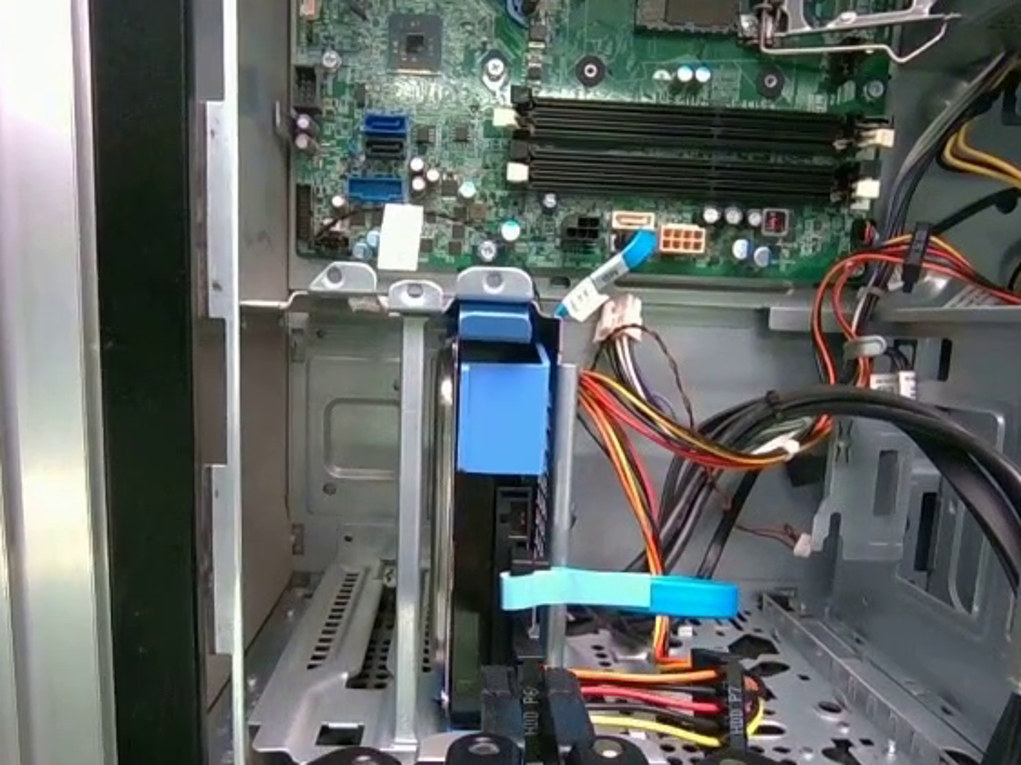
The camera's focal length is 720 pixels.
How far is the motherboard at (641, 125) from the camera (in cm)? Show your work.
Real size: about 24.0 cm
Edge pixels: (291, 117), (887, 131)
Size in pixels = sqrt((887 - 291)^2 + (131 - 117)^2) = 596 px
Depth = focal length * real size / size in pixels = 720 * 24.0 / 596 = 29.0 cm
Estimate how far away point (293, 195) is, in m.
0.302
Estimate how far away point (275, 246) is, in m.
0.283
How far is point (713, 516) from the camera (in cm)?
33.9
